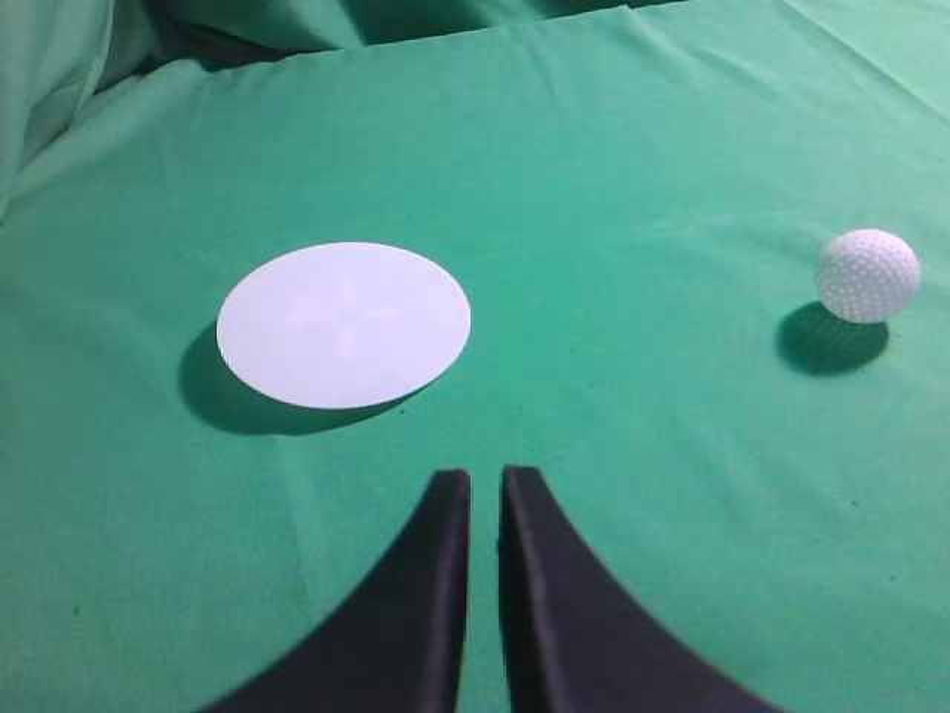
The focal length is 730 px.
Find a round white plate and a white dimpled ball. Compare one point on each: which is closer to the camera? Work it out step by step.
Round white plate: pixel (337, 326), depth ~ 34.7 cm
White dimpled ball: pixel (869, 271), depth ~ 29.6 cm
Comparison: 29.6 < 34.7
Answer: white dimpled ball
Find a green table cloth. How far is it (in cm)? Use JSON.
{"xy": [631, 181], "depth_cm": 43.6}
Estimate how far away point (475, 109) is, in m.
0.542
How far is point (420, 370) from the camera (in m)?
0.324
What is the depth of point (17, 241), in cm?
45.8
